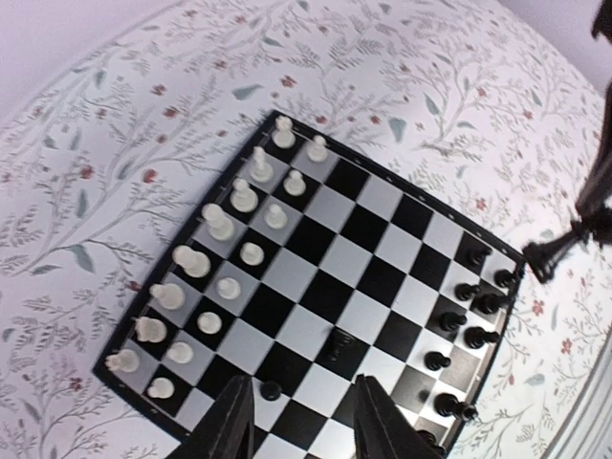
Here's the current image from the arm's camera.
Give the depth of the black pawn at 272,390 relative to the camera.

approximately 8.2 inches

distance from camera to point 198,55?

approximately 13.1 inches

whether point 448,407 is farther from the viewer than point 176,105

no

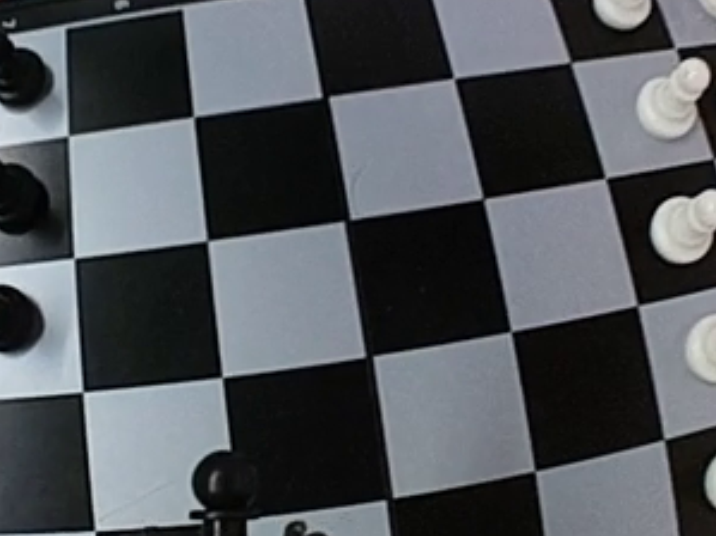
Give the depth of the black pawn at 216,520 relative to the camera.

approximately 3.6 inches

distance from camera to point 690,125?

approximately 7.6 inches

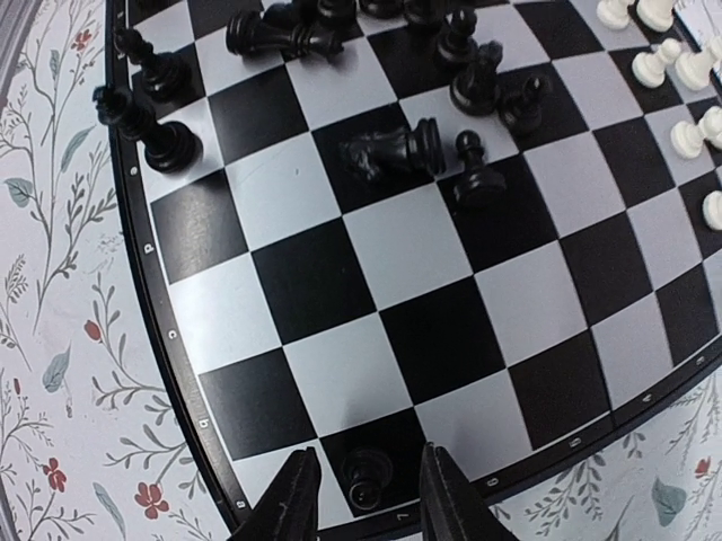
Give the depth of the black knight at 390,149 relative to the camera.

approximately 4.3 inches

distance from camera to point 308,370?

approximately 4.5 inches

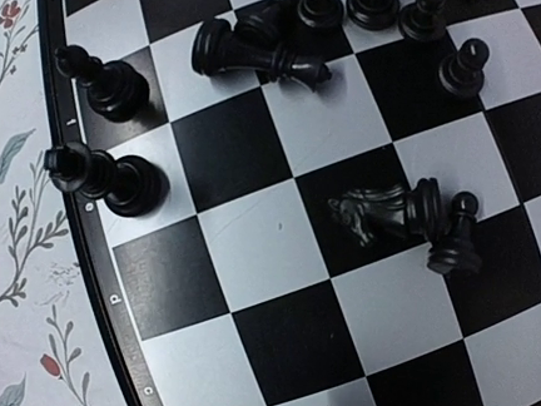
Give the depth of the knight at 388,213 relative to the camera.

approximately 4.4 inches

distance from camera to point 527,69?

approximately 4.7 inches

